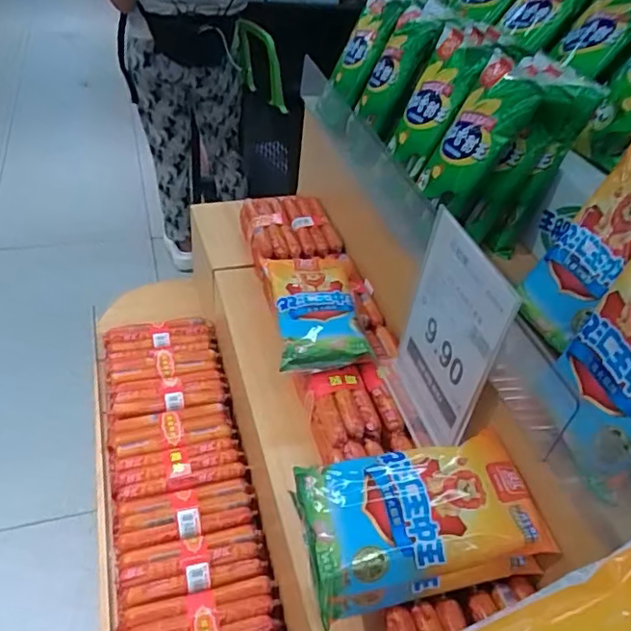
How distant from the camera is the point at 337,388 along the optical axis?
0.679 metres

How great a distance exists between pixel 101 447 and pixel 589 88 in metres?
0.771

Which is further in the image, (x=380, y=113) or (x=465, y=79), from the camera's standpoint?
(x=380, y=113)

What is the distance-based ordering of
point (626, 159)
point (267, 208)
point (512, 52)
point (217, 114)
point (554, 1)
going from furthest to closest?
point (217, 114) → point (267, 208) → point (554, 1) → point (512, 52) → point (626, 159)

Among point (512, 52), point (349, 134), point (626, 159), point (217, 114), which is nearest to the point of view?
point (626, 159)

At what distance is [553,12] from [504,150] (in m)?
0.281

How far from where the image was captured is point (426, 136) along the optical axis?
2.349ft

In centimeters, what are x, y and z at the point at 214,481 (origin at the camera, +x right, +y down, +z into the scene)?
(-13.4, 22.0, 77.3)

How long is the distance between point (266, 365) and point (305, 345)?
0.406ft

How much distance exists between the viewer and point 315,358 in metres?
0.683

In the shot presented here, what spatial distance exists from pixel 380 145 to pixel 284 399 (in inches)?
14.29

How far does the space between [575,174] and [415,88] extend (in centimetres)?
23.0

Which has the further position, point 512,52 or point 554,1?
point 554,1

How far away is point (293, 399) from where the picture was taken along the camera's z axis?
2.480 ft

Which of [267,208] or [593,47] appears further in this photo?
[267,208]

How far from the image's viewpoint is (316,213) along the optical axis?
994 mm

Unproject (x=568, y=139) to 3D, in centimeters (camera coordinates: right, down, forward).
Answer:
(26.7, -18.5, 61.6)

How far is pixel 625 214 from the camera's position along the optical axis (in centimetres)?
52.4

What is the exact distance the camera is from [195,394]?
88.5 cm

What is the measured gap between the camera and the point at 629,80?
2.128 ft

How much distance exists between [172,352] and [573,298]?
631 mm

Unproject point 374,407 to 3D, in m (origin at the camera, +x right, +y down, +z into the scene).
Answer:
(0.068, 0.106, 0.672)

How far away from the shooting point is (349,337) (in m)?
0.692
